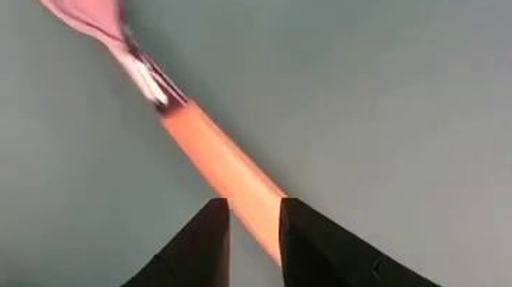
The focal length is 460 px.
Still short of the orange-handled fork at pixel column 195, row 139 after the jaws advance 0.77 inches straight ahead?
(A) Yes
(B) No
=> A
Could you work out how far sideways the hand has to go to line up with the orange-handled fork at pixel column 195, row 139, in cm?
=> left 1.8 centimetres
